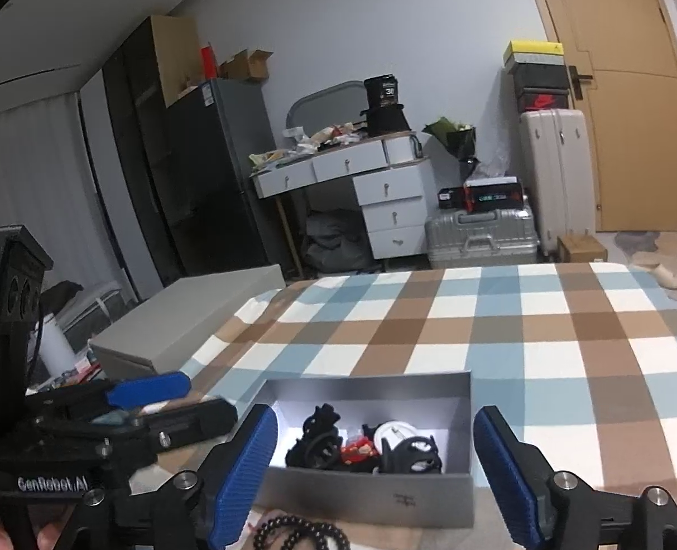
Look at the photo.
1. camera to pixel <481, 241> distance pls
(in meters) Tell me briefly.
Pixel <481, 241> sits about 1.32 m away.
2. Tell me the depth offset from pixel <658, 325> to pixel <633, 125>. (in meters) Tell me briefly.
Pixel <633, 125> is 1.02 m farther back.
3. Not the pixel distance, the real one: how far is pixel <325, 434> from pixel <427, 150>, in meters? Tell me briefly.
About 1.91 m.
4. For my depth test, please say which of pixel <512, 517> and pixel <363, 93> is the farther object. Tell me briefly.
Pixel <363, 93>.
5. Depth of pixel <427, 150> from the viewer, in meters? Tell me briefly.
Close to 1.86 m.
6. Estimate depth: pixel <325, 434>. (in meters) Tell me briefly.
That's 0.23 m.
